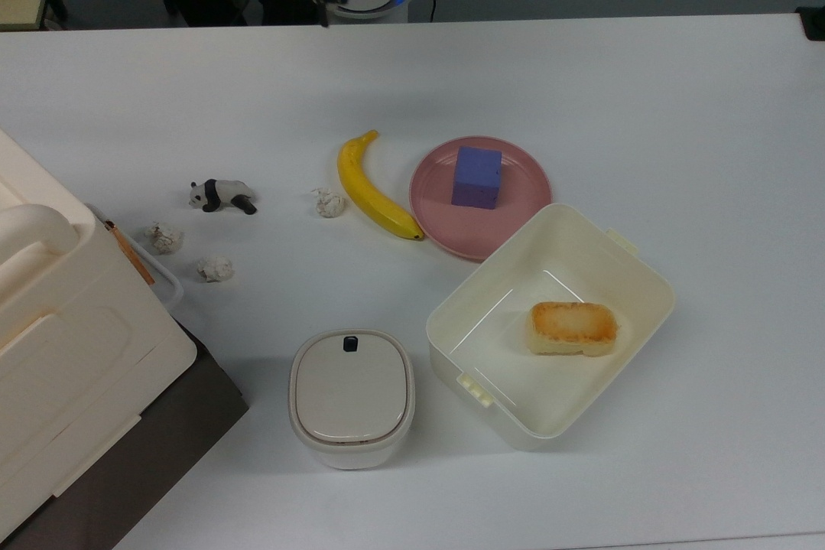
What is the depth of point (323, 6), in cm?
65.9
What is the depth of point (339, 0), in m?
0.639
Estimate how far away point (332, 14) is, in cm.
67.3
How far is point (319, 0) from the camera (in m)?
0.649
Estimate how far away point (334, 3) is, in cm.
66.8
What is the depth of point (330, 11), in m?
0.669
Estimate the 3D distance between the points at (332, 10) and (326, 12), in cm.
0.8
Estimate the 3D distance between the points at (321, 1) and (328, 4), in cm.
1.2
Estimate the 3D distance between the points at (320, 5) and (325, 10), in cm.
0.7
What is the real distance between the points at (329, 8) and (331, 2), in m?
0.010
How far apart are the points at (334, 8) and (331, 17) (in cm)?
1.1
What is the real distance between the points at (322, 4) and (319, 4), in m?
0.005
